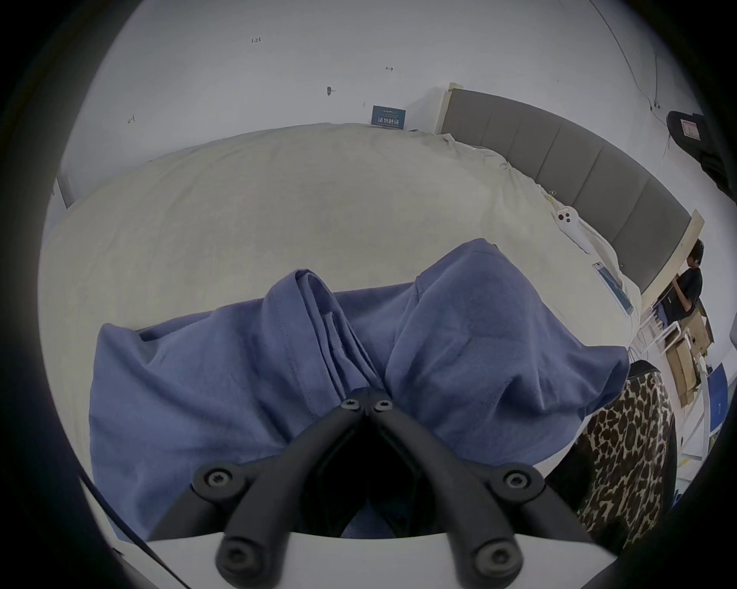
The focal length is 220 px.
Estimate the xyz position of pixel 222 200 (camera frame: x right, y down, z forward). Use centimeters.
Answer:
(-20.4, -13.2, 24.1)

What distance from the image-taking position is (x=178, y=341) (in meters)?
0.101

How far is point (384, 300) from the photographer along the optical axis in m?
0.159

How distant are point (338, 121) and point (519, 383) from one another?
114.2 cm

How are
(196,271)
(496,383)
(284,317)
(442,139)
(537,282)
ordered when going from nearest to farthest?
1. (496,383)
2. (284,317)
3. (196,271)
4. (537,282)
5. (442,139)

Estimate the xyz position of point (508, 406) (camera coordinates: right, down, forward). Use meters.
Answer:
(0.080, 0.064, 0.098)

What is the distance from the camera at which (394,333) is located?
13.3cm

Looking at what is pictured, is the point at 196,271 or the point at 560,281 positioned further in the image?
the point at 560,281

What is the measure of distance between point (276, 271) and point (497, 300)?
170 mm

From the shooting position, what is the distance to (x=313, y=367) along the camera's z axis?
0.342 feet

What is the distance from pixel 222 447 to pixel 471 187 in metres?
0.517

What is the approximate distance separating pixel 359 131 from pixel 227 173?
1.776ft

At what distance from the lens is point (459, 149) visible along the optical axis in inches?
25.04

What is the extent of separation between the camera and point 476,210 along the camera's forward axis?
316 millimetres

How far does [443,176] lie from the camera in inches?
15.36

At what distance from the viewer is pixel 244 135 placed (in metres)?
0.564

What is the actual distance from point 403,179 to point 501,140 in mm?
622

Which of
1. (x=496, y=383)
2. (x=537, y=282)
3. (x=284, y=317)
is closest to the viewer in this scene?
(x=496, y=383)

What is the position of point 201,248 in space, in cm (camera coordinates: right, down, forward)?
(-17.6, -5.0, 18.2)

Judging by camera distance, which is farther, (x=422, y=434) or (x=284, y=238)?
(x=284, y=238)

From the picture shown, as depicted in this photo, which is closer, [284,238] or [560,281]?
[284,238]

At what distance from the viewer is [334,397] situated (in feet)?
0.328

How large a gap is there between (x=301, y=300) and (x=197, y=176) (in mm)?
419
